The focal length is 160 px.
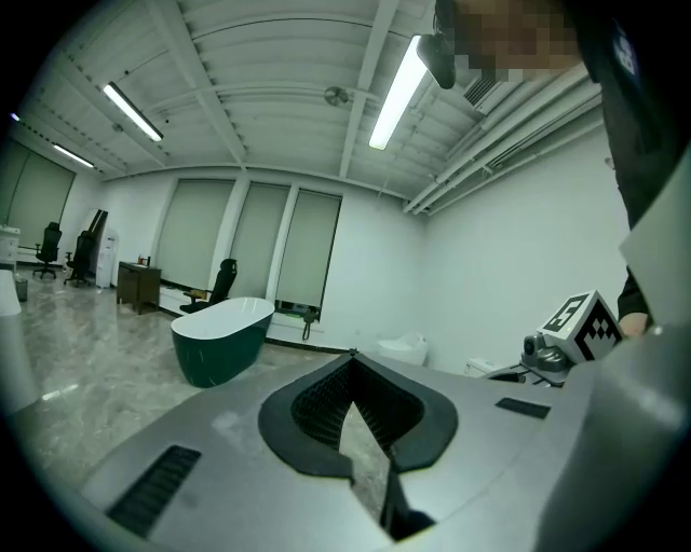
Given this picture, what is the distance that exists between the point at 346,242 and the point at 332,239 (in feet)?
0.864

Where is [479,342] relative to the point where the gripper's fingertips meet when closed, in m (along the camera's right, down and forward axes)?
(1.336, 0.624, 1.212)

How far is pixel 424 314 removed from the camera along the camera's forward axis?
91.53 inches

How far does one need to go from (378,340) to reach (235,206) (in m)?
3.185

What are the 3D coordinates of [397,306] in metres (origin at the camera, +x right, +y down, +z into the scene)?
(0.810, 0.500, 2.547)

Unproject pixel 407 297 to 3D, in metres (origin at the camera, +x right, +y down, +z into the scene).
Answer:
(0.983, 0.348, 2.576)

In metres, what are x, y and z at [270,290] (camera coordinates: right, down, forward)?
(-1.164, 0.221, 2.313)

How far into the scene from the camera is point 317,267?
100.64 inches

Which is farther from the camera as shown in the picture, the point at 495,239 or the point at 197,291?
the point at 197,291

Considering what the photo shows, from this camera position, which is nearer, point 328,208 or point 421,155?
point 421,155

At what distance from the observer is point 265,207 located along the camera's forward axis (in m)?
2.467

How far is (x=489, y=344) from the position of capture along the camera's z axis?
1203 millimetres

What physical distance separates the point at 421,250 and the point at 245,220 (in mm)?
3047

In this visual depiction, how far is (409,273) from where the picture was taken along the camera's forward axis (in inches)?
102.33

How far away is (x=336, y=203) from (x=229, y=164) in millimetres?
1996

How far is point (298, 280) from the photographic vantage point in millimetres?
2514

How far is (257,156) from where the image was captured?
83.42 inches

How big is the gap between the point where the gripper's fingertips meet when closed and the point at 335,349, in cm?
251.1

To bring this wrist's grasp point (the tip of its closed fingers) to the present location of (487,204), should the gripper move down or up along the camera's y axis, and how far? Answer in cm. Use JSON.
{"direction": "up", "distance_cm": 87.4}

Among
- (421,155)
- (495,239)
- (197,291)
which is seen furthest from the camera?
(197,291)

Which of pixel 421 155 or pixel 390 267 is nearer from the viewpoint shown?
pixel 421 155

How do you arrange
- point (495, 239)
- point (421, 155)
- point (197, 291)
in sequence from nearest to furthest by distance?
point (495, 239), point (421, 155), point (197, 291)

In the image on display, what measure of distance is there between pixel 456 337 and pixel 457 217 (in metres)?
1.588

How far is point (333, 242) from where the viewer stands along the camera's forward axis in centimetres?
252.2

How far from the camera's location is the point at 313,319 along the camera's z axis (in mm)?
2387

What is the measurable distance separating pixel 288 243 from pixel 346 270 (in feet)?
3.374

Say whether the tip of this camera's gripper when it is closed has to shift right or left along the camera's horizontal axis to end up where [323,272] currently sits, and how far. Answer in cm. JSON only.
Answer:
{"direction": "left", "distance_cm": 39.6}
